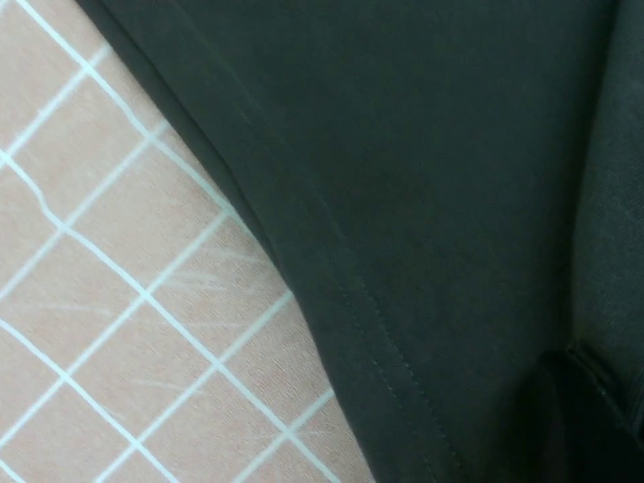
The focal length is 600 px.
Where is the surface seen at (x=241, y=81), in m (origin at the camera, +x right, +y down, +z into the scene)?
(-0.029, -0.058, 0.222)

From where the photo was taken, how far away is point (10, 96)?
0.24 meters

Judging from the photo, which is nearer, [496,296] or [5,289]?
[496,296]

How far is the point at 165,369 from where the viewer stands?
245 mm

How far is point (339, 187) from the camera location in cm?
21.6

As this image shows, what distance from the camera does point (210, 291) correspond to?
239mm

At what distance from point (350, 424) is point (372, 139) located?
0.10 meters

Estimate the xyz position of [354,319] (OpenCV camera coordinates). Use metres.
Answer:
(0.011, 0.027, 0.212)

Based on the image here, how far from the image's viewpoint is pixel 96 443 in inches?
9.91

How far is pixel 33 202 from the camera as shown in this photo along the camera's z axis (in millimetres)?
243

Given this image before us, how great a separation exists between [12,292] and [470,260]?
0.18 meters

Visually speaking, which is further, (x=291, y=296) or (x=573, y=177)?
(x=291, y=296)

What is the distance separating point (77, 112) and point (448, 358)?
0.17m

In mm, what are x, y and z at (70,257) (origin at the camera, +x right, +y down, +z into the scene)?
(-98, 6, 244)

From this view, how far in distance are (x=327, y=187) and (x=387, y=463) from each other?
0.10m

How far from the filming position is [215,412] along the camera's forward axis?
24.4 cm

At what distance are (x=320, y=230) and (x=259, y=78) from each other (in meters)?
0.06

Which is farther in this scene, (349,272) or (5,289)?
(5,289)

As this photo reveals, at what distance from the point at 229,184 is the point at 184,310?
0.05 meters

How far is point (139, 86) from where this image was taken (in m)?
0.23

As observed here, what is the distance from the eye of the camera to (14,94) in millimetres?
239
